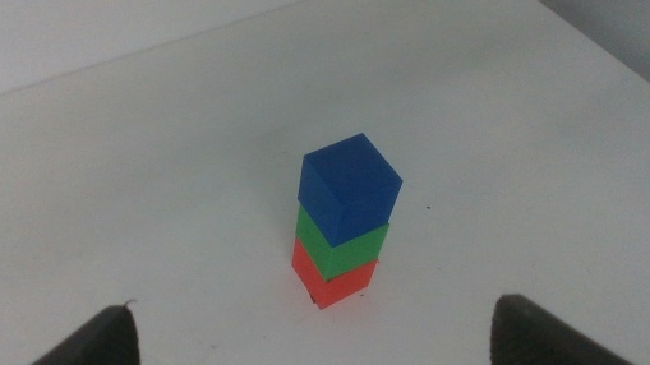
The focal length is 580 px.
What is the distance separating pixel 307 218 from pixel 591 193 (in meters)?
0.32

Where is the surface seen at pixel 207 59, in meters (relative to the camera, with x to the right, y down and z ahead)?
(-0.135, -0.142, 0.664)

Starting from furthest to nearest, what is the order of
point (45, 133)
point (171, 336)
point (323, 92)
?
point (323, 92)
point (45, 133)
point (171, 336)

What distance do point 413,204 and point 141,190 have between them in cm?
26.0

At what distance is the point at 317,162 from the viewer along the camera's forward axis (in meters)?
0.40

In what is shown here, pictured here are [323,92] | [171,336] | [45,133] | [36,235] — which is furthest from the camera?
[323,92]

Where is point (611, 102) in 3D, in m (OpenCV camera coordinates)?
(0.324, -0.090, 0.675)

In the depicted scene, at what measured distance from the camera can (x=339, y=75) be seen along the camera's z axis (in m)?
0.66

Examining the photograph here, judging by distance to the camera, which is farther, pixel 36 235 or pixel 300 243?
pixel 36 235

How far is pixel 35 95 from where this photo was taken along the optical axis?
605 millimetres

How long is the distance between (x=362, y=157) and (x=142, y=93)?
1.057 feet

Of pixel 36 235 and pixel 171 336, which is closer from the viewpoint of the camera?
pixel 171 336

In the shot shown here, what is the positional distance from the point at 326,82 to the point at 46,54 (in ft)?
0.99

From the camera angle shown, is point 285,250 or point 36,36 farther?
point 36,36

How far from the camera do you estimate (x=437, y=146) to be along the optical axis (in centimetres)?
61.1

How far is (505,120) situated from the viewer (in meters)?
0.64

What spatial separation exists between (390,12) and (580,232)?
0.36 meters

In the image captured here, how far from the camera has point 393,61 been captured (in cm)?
68.8

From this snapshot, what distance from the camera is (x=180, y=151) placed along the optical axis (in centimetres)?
57.6

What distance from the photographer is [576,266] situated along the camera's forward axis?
0.54 m

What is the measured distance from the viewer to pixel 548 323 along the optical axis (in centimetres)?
10.2

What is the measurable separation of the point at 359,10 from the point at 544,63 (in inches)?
9.19

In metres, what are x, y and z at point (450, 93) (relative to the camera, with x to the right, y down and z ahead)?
(0.141, -0.100, 0.662)
